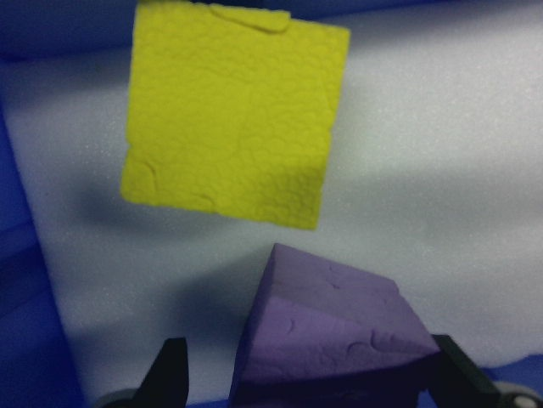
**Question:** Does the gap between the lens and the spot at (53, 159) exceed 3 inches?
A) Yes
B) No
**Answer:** A

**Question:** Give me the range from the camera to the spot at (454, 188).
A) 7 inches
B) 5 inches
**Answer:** A

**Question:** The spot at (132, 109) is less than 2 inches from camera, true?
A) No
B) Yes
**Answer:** A

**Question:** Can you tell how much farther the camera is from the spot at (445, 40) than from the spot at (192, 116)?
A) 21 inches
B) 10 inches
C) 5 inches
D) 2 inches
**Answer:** D

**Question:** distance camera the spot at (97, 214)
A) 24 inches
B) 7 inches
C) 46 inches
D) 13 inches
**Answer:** B

